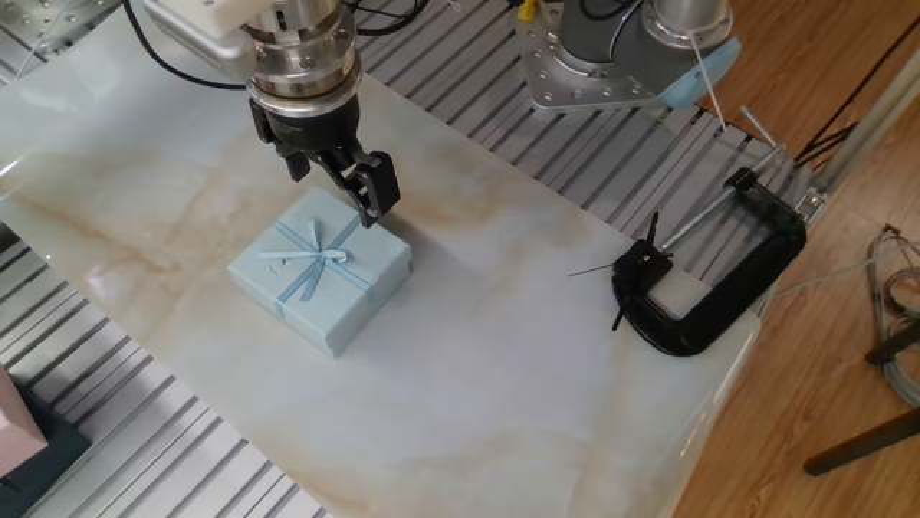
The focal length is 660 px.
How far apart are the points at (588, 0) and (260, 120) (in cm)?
52.6
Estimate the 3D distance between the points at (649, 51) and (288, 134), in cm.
54.4
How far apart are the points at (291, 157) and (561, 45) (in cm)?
54.7
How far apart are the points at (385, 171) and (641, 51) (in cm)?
49.1
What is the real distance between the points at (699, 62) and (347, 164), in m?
0.522
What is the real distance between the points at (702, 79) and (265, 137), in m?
0.561
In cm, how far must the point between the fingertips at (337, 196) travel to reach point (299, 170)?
4.5
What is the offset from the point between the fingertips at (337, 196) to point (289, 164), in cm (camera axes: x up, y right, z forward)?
2.9, -4.3, -1.4
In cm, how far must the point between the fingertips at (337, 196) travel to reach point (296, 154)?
5.4
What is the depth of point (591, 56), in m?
0.983
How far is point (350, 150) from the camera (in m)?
0.552
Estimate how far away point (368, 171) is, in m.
0.539
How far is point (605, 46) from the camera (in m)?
0.932
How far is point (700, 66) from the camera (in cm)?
84.5
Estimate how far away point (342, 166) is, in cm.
56.3
